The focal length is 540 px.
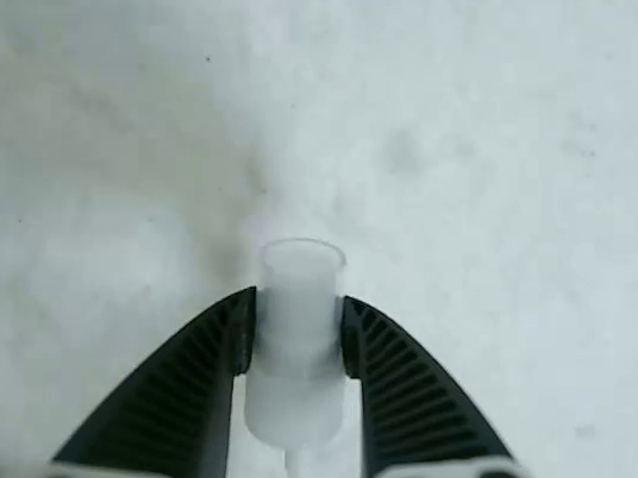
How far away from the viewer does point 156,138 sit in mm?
142

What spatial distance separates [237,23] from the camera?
0.13 metres

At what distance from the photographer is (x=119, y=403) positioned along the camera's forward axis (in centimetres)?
9.2

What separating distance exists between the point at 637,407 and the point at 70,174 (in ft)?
0.63

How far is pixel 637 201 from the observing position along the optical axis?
0.15 metres

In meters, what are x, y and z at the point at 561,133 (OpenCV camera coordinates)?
(0.064, -0.028, 0.142)

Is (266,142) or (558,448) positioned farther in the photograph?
(558,448)

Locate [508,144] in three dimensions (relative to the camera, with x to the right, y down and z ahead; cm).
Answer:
(5.0, -2.5, 14.3)

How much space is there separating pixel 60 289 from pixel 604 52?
0.16 m

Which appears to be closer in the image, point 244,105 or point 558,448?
point 244,105

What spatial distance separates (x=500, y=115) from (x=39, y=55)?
0.12 metres

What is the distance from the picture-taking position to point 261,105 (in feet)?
0.46

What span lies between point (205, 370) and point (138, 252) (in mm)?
64

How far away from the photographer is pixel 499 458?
8.2cm

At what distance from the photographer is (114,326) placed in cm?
16.5

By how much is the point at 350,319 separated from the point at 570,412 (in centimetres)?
10.0

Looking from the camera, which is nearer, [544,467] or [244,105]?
[244,105]

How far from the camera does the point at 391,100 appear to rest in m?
0.14

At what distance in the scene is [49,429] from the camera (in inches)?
7.10

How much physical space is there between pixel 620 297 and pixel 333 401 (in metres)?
0.09

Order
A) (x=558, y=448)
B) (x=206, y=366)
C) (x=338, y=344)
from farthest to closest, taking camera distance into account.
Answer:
(x=558, y=448) → (x=338, y=344) → (x=206, y=366)

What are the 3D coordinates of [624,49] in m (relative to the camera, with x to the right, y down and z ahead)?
(0.075, -0.047, 0.133)

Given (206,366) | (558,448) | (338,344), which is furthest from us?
(558,448)
